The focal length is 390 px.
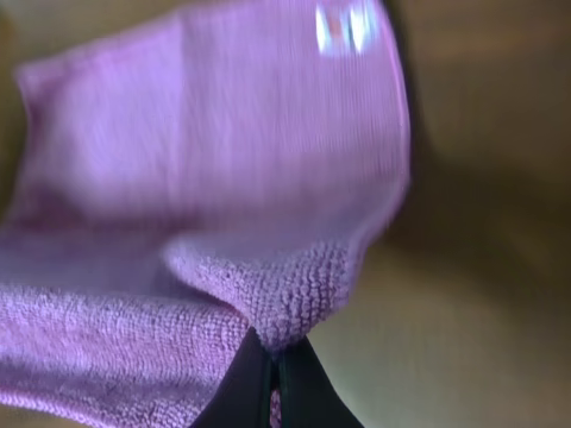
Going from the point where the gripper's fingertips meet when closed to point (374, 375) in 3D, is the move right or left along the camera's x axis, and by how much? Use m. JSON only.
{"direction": "right", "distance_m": 0.043}

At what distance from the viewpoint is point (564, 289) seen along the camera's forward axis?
5.95 inches

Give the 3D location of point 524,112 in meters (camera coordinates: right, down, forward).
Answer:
(0.102, -0.044, 0.169)

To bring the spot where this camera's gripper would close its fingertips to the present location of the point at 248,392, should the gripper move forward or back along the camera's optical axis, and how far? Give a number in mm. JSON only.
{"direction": "back", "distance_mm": 30}

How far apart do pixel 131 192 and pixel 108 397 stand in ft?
0.441

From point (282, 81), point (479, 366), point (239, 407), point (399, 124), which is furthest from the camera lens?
point (282, 81)

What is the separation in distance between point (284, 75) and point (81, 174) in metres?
0.166

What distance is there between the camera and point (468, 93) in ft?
0.589

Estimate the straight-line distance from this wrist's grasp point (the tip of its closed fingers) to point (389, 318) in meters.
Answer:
0.095

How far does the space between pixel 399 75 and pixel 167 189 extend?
14.8 cm

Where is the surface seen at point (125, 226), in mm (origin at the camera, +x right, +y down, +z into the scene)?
(-104, 8, 246)

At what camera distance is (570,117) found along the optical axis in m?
0.161

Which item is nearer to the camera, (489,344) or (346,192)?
(489,344)

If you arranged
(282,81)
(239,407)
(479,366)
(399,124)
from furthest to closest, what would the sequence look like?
1. (282,81)
2. (399,124)
3. (479,366)
4. (239,407)

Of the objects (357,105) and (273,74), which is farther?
(273,74)

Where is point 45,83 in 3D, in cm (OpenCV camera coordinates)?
(-19.9, -10.8, 30.9)

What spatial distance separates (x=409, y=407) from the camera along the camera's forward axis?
0.164 metres

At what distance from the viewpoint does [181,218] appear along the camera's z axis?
0.230 m

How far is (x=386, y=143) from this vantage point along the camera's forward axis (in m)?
0.190

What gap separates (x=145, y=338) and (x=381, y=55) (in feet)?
0.569

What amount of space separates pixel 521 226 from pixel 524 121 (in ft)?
0.149

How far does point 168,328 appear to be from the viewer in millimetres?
138

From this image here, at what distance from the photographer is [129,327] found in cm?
14.6

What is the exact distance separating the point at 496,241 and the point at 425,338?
0.050 meters

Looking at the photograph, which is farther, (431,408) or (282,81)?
(282,81)

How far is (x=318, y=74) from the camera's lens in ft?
0.696

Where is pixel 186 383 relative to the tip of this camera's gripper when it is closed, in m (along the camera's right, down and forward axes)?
(-0.033, 0.030, 0.049)
